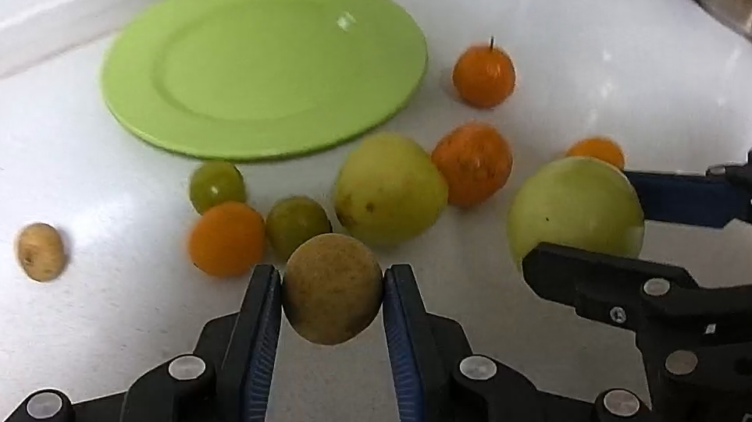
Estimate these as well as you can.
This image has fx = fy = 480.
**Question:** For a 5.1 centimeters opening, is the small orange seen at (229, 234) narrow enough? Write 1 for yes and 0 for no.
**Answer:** 1

